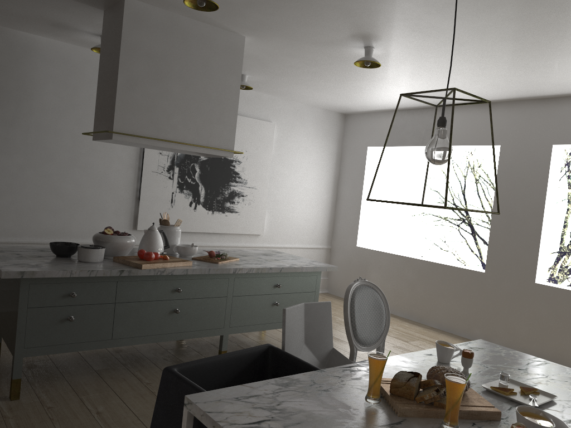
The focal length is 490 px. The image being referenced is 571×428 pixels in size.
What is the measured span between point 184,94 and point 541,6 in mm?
2200

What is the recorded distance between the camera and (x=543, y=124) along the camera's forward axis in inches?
178

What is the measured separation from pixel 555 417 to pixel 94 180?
4.17m

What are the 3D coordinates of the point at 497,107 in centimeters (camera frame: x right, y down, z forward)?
(209, -105, 488)

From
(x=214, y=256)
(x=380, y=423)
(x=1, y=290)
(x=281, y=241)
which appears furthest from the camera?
(x=281, y=241)

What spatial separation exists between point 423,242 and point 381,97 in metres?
1.85

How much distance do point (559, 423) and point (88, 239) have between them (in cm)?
415

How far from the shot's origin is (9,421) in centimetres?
244

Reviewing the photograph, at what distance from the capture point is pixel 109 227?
3282 mm

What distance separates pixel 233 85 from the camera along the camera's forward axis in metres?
3.62

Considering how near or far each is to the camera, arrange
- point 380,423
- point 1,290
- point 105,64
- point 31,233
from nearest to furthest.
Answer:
point 380,423
point 1,290
point 105,64
point 31,233

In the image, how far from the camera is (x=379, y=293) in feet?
9.39

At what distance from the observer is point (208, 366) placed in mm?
1912

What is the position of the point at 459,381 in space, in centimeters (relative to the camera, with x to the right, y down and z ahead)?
(53, 51, 151)

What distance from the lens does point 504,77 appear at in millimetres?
3975

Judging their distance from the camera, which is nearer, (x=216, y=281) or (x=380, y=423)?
(x=380, y=423)

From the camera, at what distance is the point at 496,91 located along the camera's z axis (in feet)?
14.6

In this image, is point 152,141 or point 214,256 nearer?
point 152,141

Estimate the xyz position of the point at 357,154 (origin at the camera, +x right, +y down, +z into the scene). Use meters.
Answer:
(0.92, -0.76, 6.32)

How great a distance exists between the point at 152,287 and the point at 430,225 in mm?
3805

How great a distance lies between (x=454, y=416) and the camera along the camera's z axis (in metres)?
1.53

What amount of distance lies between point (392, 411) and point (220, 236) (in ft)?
13.3

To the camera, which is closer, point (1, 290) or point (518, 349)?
point (1, 290)
